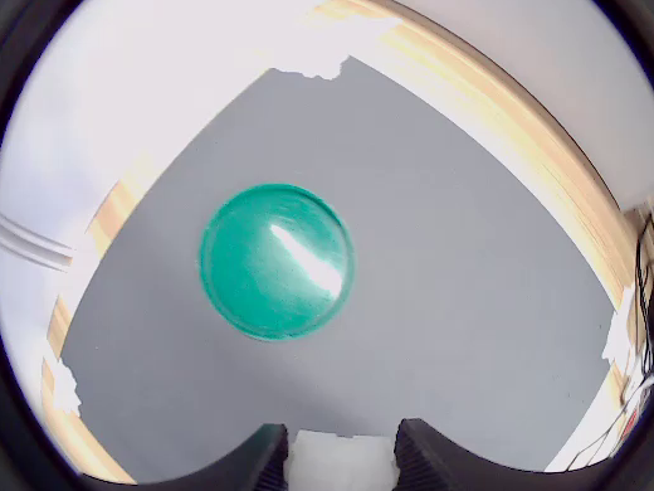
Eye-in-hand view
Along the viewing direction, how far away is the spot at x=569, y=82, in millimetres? 176 mm
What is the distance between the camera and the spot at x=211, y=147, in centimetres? 21.4 cm
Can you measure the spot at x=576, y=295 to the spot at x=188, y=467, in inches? 12.3 in
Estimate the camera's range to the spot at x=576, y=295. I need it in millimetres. 198 mm
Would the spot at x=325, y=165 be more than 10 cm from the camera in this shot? yep
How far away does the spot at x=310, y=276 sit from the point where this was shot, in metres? 0.195 m
